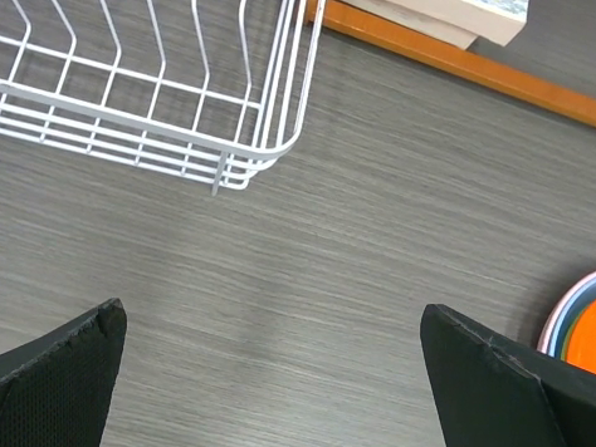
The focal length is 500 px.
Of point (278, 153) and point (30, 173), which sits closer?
point (278, 153)

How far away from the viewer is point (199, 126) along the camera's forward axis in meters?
0.358

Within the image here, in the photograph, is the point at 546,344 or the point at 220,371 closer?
the point at 220,371

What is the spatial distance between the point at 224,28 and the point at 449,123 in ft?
0.636

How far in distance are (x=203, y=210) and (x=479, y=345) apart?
259 millimetres

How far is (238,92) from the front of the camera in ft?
1.225

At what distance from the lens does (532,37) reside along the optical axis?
448mm

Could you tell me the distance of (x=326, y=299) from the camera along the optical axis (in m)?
0.344

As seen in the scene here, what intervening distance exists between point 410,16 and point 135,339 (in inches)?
12.28

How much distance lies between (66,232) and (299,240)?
15.6cm

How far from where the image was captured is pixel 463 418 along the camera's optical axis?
0.116 m

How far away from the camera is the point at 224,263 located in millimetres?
334

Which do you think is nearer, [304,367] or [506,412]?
[506,412]

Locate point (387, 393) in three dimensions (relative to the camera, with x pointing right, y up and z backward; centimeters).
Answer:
(6.2, -11.7, -33.4)

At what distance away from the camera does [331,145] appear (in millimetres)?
380

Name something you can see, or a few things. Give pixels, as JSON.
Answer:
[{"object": "dish rack", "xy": [238, 166]}]

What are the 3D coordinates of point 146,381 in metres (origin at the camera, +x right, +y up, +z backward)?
(-0.095, -0.099, -0.301)

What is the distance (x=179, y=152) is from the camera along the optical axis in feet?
1.141
